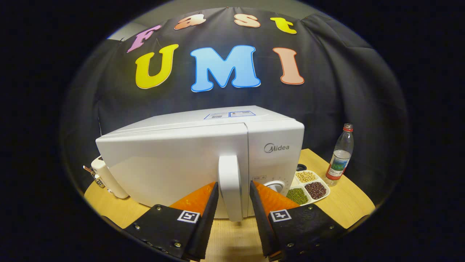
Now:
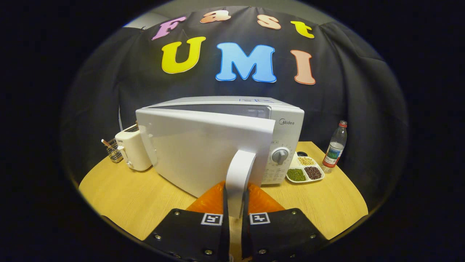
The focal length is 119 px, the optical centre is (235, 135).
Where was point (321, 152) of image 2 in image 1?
[322, 161]
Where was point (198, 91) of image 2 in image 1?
[174, 105]
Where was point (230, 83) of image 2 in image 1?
[207, 93]
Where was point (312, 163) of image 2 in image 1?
[313, 178]
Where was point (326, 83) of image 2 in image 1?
[315, 80]
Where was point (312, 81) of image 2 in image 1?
[300, 80]
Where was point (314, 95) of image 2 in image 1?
[305, 96]
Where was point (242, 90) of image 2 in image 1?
[222, 100]
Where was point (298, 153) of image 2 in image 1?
[296, 167]
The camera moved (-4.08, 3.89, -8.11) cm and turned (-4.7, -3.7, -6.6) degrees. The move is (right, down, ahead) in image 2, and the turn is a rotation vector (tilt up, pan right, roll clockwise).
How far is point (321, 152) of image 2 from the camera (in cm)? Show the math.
Same point in image 1: (322, 161)
Lens distortion: too large to triangulate
Depth ~ 46.8 cm
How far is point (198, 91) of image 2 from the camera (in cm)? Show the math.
Same point in image 1: (174, 105)
Lens distortion: too large to triangulate
Depth ~ 62.9 cm
